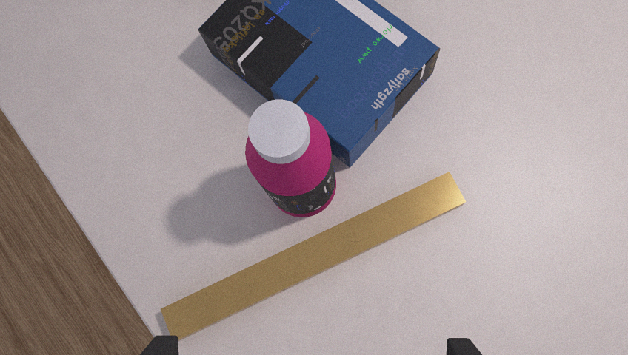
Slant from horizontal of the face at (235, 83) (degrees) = 0
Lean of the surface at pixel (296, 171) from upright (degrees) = 24
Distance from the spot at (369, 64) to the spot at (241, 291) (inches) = 6.8
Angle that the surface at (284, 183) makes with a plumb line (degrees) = 24
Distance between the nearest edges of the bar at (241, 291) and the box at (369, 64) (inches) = 1.4
